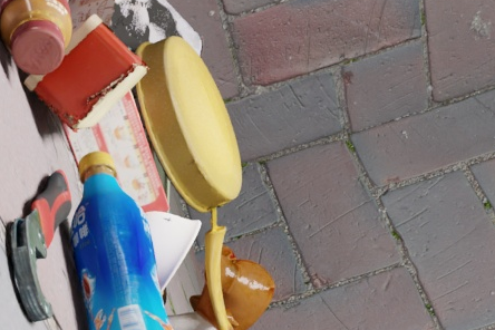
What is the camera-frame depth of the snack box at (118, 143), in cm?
104.1
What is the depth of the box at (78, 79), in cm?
91.8
